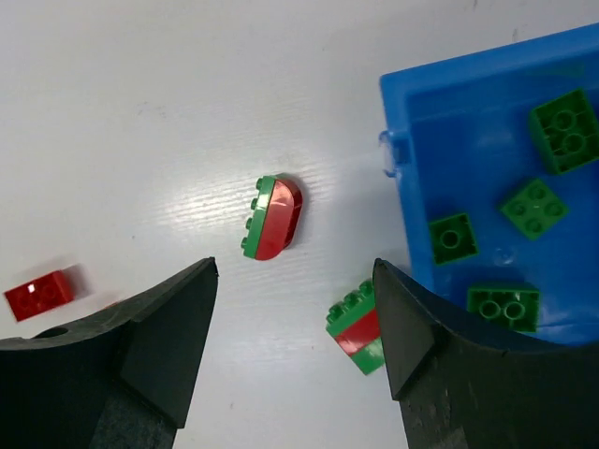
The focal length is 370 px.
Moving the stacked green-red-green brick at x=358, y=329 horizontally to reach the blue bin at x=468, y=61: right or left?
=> Right
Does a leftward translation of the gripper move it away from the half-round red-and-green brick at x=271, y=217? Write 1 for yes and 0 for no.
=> 0
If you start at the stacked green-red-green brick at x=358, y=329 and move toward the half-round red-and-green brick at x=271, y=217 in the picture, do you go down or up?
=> Up
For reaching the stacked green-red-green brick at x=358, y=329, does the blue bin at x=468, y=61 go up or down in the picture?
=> Down
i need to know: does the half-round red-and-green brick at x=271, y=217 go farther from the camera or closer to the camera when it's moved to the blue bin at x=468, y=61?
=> Closer
